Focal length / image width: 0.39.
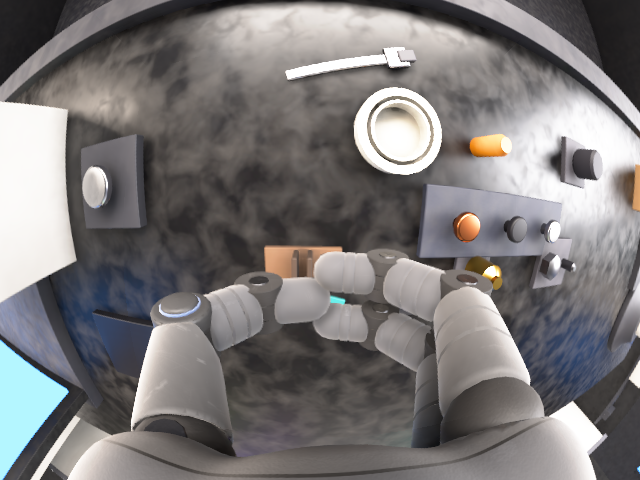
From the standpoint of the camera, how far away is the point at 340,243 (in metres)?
0.293

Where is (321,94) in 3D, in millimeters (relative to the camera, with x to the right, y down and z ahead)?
(2, -162, 248)

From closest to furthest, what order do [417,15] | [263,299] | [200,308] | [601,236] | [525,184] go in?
[200,308] < [263,299] < [417,15] < [525,184] < [601,236]

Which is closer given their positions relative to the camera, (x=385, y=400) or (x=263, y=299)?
(x=263, y=299)

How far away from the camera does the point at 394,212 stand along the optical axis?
0.935 feet

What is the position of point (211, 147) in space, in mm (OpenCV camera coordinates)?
(-126, -107, 259)

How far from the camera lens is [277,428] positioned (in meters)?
0.388

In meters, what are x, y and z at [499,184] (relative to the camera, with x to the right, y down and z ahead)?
(0.246, -0.076, 0.278)

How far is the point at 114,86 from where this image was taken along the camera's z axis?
0.734 ft

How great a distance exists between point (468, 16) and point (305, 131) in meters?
0.292

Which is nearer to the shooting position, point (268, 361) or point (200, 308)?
point (200, 308)

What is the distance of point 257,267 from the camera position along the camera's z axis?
0.298m

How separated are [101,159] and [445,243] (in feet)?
1.529

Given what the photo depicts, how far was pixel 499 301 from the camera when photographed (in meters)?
0.327

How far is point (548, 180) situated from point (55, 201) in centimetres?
78.5

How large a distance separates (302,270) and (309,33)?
0.287 metres

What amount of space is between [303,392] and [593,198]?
675 millimetres

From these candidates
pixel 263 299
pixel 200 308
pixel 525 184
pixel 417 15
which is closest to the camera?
pixel 200 308

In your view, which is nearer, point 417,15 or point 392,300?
point 392,300

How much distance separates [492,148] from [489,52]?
170 millimetres

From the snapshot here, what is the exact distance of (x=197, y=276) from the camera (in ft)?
0.983

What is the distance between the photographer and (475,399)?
0.121 ft

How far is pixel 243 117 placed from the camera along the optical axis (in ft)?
0.825
